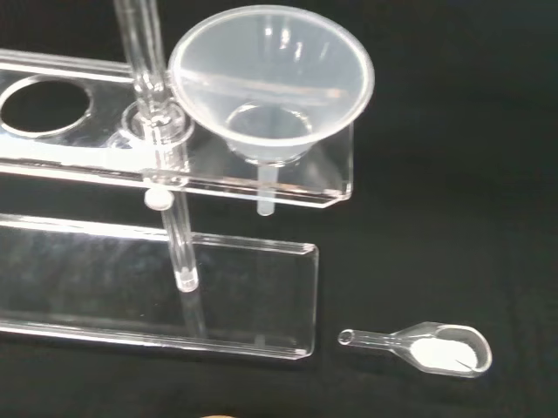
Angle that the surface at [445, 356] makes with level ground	10°
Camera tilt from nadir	37°
